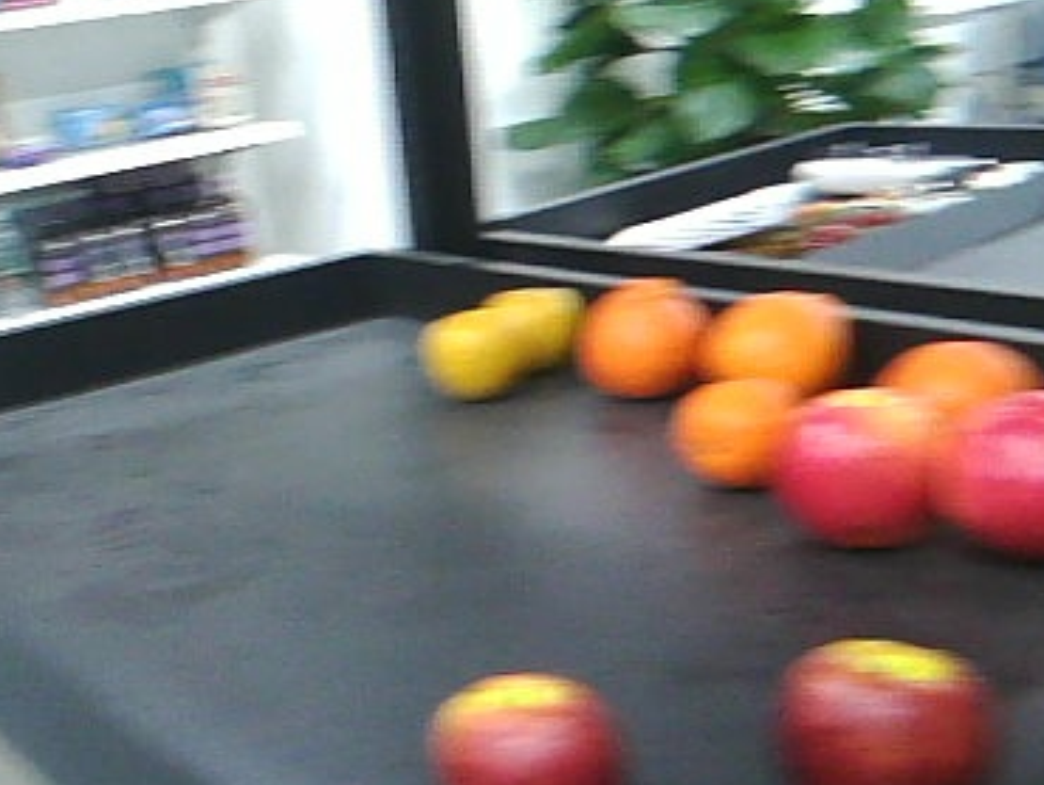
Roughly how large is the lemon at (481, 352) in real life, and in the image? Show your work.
Physical size ≈ 8.4 cm
Edges: (424, 366), (520, 344)
Apparent size = √((520 − 424)² + (366 − 344)²) = 98 px
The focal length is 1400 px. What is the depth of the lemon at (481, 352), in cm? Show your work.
Distance from the camera = focal length × physical size / apparent size = 1400 × 8.4 / 98 = 120.0 cm
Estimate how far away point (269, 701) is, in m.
0.74
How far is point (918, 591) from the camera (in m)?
0.77
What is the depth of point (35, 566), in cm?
95.7
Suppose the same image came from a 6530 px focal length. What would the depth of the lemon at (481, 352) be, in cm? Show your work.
Distance from the camera = focal length × physical size / apparent size = 6530 × 8.4 / 98 = 559.7 cm
